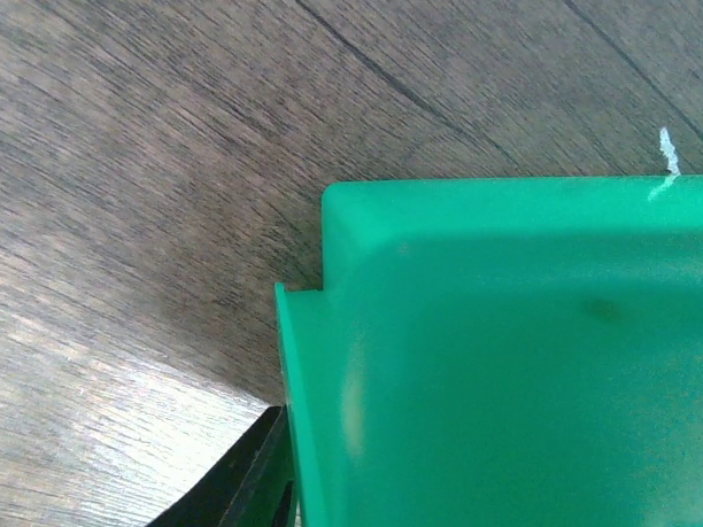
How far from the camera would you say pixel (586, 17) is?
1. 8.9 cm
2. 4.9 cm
1
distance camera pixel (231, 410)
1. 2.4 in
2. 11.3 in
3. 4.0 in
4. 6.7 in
3
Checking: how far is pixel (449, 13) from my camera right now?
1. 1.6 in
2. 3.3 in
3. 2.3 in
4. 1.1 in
2
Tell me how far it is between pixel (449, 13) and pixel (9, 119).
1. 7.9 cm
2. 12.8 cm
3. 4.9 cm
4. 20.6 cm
1
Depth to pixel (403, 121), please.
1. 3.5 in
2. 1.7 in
1
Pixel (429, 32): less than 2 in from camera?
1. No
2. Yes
1
